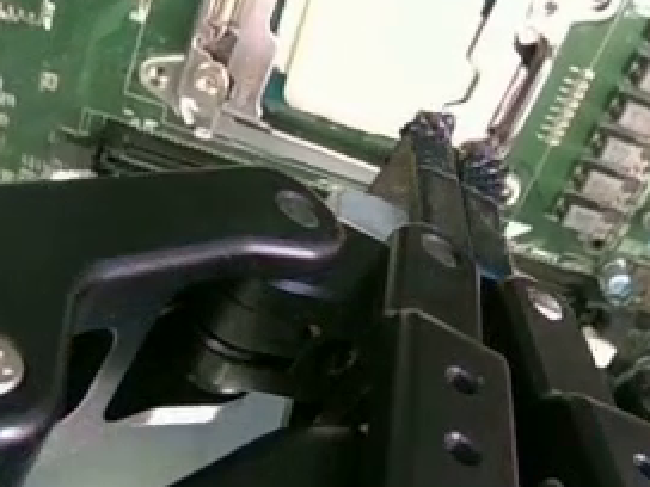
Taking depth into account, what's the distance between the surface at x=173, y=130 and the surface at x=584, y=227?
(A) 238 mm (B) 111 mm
(B)
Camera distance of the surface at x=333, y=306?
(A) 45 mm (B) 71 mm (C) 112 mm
(C)
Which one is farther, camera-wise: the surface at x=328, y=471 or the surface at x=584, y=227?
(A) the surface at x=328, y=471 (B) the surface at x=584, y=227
(B)
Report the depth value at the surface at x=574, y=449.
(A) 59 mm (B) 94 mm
(B)
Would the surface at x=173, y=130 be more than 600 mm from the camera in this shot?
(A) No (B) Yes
(A)
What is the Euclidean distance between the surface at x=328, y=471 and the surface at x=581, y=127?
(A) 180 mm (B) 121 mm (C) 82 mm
(A)
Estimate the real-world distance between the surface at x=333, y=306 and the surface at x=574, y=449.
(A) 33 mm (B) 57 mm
(A)
